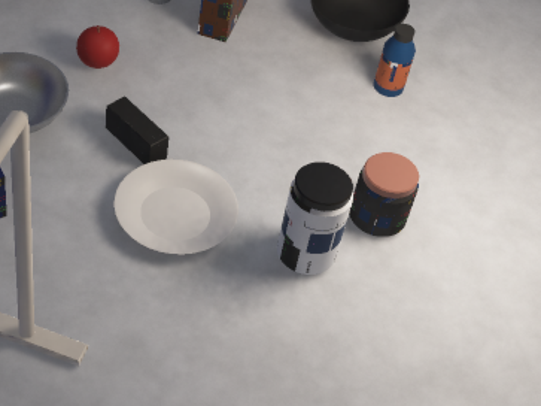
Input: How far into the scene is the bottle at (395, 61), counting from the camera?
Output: About 1.80 m.
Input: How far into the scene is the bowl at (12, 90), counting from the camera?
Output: About 1.75 m.
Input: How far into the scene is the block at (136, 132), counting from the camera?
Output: About 1.66 m.
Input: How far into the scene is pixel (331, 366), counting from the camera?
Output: About 1.51 m.
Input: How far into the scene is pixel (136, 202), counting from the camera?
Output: About 1.63 m.
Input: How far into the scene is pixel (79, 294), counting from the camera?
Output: About 1.52 m.
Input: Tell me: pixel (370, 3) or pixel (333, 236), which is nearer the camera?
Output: Pixel (333, 236).
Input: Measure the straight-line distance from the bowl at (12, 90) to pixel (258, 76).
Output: About 0.39 m.
